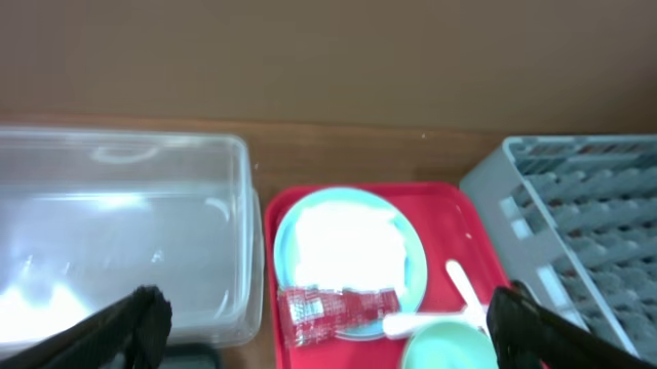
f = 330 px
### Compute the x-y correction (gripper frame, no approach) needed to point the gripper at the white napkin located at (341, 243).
right: 1.6 cm; down: 17.7 cm

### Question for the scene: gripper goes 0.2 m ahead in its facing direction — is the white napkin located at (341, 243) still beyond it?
yep

